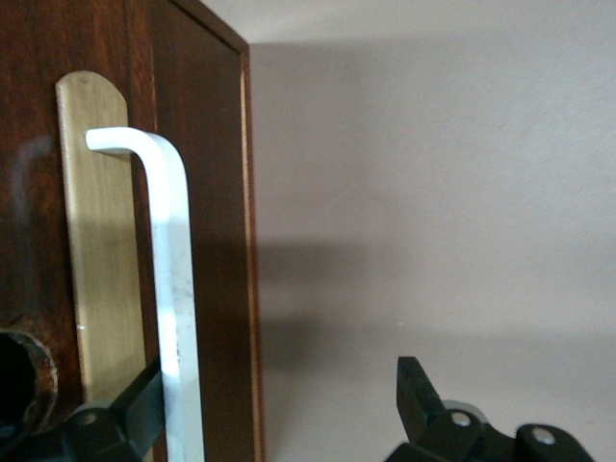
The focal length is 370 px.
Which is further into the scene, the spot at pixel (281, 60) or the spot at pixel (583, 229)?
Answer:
The spot at pixel (281, 60) is the farther one.
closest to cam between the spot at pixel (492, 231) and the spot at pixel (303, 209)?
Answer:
The spot at pixel (492, 231) is closer to the camera.
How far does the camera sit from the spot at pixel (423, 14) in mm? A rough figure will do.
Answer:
Approximately 238 mm.
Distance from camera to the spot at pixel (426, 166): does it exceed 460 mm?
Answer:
no
